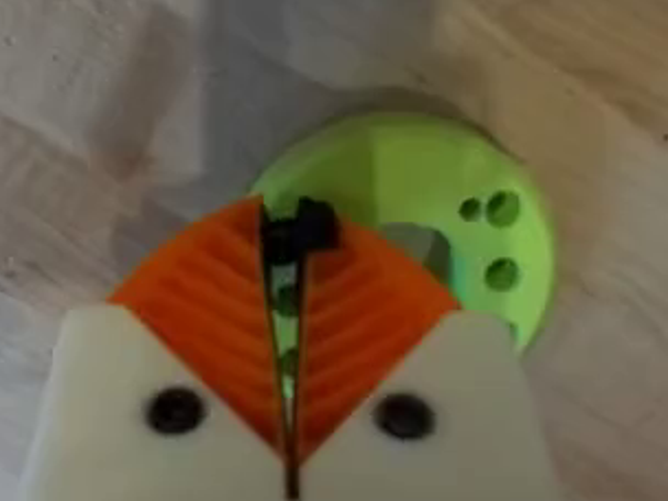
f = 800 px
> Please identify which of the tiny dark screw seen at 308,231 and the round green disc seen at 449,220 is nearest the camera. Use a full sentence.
In the depth comparison of the tiny dark screw seen at 308,231 and the round green disc seen at 449,220, the closer one is the tiny dark screw.
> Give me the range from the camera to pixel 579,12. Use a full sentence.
The estimated depth of pixel 579,12 from the camera is 8.6 inches.
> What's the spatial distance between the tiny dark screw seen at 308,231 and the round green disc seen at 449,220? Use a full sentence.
The round green disc seen at 449,220 lies at a distance from the tiny dark screw seen at 308,231 of about 1.9 inches.
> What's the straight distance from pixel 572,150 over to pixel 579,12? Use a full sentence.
From pixel 572,150 to pixel 579,12 it is 1.5 inches.
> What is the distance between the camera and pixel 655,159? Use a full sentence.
Pixel 655,159 sits 9.3 inches from the camera.
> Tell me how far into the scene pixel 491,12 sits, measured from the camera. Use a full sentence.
Pixel 491,12 sits 8.4 inches from the camera.
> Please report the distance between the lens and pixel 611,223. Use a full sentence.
The z-distance from the camera to pixel 611,223 is 9.5 inches.
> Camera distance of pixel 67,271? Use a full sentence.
The estimated depth of pixel 67,271 from the camera is 8.6 inches.
